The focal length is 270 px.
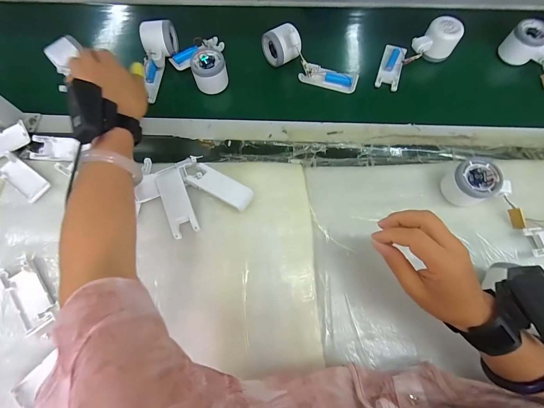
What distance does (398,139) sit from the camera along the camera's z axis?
17.98 inches

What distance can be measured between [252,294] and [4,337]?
324 millimetres

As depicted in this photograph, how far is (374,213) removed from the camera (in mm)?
420

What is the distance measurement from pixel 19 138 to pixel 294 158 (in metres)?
0.458

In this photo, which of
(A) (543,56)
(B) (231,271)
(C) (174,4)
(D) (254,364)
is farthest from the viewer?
(C) (174,4)

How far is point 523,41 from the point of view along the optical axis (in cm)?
49.5

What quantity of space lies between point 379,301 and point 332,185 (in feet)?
0.591

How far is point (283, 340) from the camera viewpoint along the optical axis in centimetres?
35.4

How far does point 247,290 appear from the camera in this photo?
372mm

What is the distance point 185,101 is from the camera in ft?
1.773

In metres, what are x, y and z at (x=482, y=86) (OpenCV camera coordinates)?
(0.438, -0.244, 0.570)

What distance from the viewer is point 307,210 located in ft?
1.362

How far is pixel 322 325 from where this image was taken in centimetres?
35.8

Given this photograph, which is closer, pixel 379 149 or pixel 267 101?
pixel 379 149

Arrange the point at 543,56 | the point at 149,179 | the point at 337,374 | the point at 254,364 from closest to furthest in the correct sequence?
the point at 337,374 < the point at 254,364 < the point at 149,179 < the point at 543,56

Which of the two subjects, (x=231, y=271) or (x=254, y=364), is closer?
(x=254, y=364)

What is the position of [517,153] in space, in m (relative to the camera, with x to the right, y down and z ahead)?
(0.397, -0.082, 0.444)

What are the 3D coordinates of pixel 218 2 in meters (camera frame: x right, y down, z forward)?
(-0.116, -0.437, 0.595)

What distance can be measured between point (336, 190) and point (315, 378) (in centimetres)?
26.3

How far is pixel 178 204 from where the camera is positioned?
403 mm

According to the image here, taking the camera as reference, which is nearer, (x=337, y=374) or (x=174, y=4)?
(x=337, y=374)

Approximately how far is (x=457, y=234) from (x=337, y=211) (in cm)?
18.1

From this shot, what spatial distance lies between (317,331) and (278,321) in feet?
0.172
